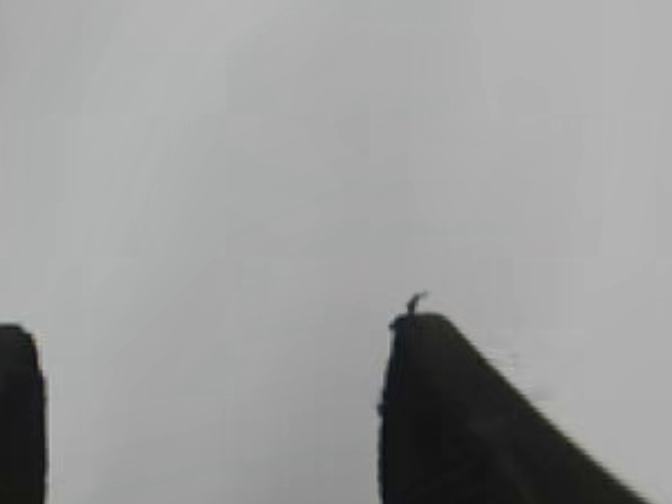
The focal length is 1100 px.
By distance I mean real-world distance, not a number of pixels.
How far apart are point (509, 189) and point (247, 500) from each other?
0.158m

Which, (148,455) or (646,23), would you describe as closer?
(148,455)

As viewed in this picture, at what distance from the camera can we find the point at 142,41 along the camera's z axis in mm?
422

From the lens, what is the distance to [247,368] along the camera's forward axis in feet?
1.280

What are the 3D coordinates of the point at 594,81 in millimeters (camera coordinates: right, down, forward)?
(106, -71, 463)

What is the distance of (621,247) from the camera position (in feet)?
1.446

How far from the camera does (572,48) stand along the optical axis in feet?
1.531

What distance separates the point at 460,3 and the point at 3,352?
384mm

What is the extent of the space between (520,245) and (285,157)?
0.315ft

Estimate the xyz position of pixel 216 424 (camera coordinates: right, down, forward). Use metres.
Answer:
(-0.041, 0.059, 0.381)

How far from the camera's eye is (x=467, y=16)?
460mm

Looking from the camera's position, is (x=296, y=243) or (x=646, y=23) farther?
(x=646, y=23)

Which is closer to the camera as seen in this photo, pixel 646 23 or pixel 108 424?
pixel 108 424

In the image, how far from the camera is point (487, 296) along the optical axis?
0.420 m

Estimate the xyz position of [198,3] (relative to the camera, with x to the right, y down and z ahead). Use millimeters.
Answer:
(-55, -100, 433)

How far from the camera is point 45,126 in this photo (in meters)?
0.401

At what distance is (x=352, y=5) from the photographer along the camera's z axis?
44.9 centimetres

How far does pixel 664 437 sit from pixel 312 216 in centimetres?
15.0

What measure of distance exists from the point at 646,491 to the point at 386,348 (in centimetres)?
10.3

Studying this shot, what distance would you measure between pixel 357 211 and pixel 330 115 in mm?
41

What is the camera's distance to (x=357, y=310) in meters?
0.407
